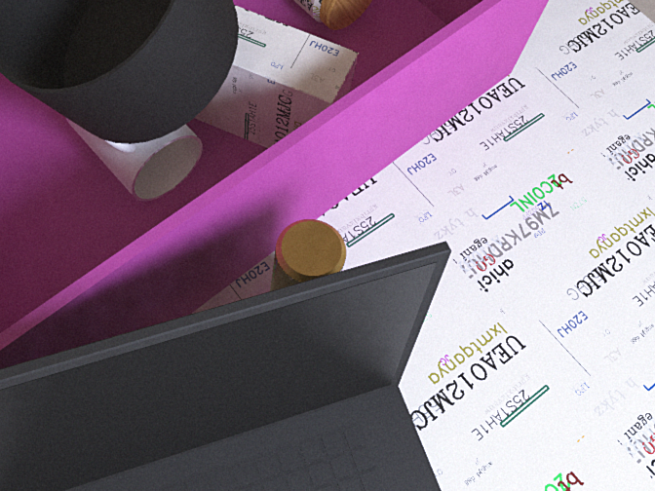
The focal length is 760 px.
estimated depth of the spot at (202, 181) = 73 cm
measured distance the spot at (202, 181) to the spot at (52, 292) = 17 cm
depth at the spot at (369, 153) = 69 cm
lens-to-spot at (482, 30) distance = 67 cm
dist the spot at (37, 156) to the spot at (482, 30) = 43 cm
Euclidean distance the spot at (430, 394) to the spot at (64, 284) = 34 cm
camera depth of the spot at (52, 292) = 66 cm
